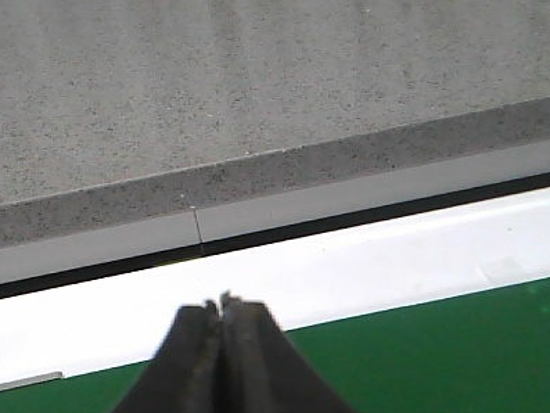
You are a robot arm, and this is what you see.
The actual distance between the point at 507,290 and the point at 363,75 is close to 0.27 m.
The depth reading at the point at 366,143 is 0.56 m.
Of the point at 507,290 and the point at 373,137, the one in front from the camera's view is the point at 507,290.
